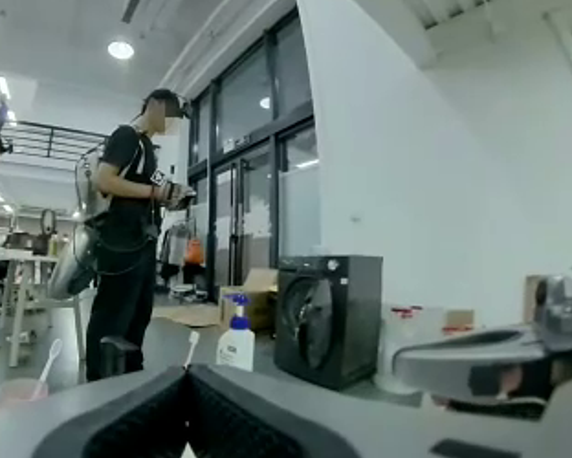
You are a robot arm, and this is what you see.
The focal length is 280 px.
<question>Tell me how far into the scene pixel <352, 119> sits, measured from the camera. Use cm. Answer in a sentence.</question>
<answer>The z-distance from the camera to pixel <352, 119> is 271.3 cm.</answer>
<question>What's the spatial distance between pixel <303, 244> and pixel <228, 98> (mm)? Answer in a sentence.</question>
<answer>Going straight from pixel <303, 244> to pixel <228, 98> covers 3214 mm.</answer>
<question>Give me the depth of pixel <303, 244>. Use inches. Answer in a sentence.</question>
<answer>The distance from the camera to pixel <303, 244> is 135.3 in.</answer>
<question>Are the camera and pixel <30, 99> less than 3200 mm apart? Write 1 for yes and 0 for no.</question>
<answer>0</answer>
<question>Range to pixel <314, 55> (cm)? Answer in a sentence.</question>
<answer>From the lens, pixel <314, 55> is about 302.8 cm away.</answer>
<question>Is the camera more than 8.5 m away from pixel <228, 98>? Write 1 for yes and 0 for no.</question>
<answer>0</answer>
